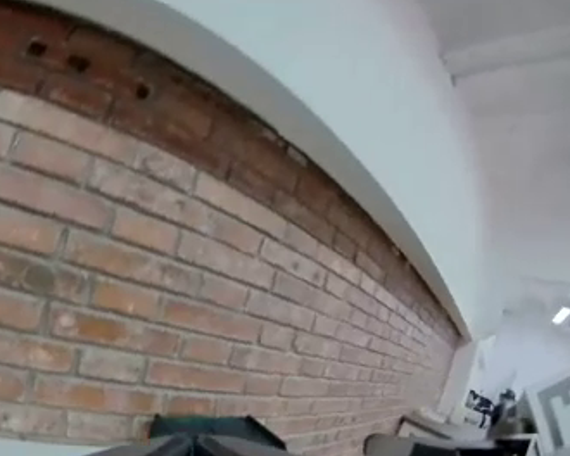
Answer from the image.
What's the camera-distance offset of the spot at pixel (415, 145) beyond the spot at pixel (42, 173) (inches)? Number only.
22.8
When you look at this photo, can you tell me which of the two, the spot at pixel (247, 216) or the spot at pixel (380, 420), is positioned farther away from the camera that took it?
spot at pixel (380, 420)
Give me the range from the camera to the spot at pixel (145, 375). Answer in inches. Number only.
14.1
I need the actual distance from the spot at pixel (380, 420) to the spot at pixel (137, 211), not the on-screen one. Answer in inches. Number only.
55.8
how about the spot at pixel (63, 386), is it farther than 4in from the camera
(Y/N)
Y.
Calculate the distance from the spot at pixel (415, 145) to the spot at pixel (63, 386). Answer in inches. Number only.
42.9
